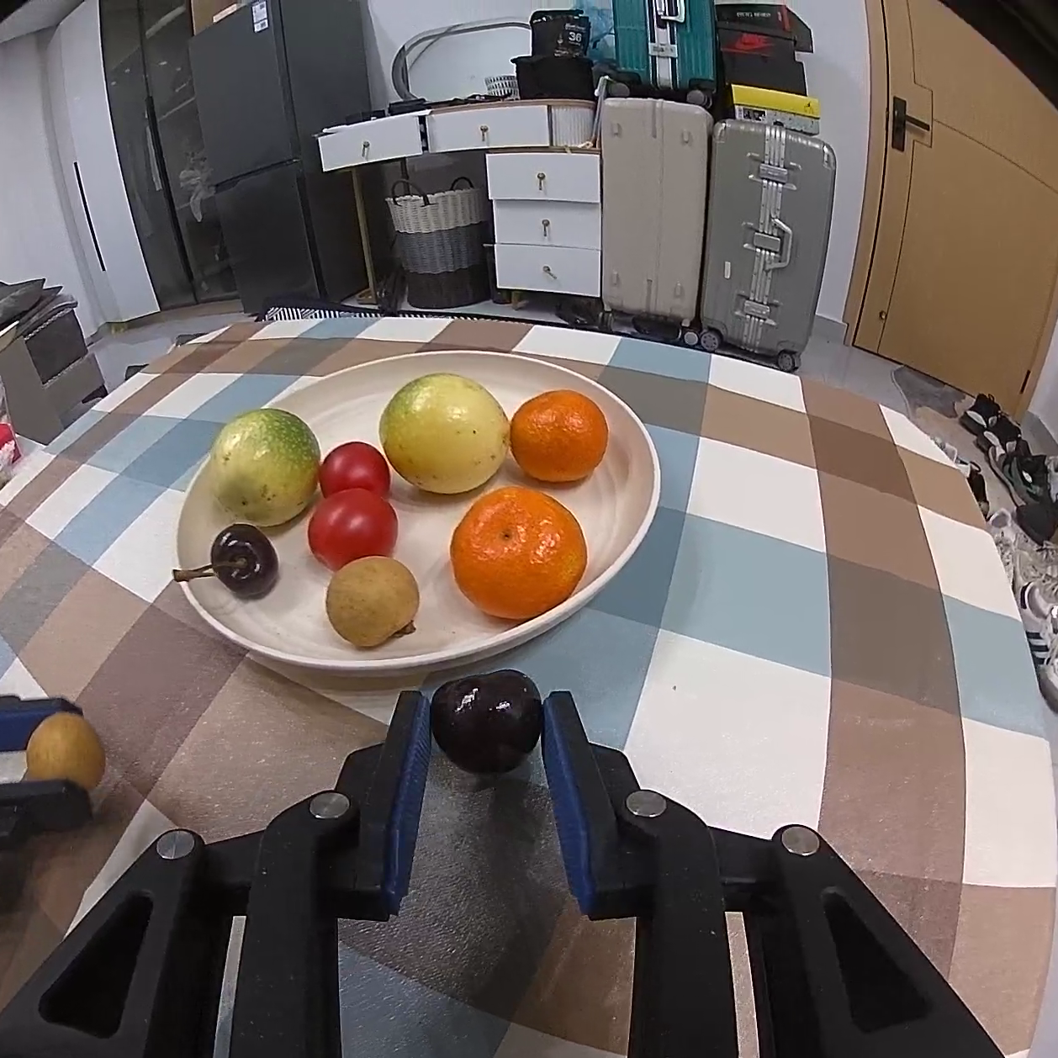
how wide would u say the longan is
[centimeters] 2.9cm or so.
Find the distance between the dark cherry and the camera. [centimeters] About 11.5cm.
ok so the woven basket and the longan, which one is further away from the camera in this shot Probably the woven basket.
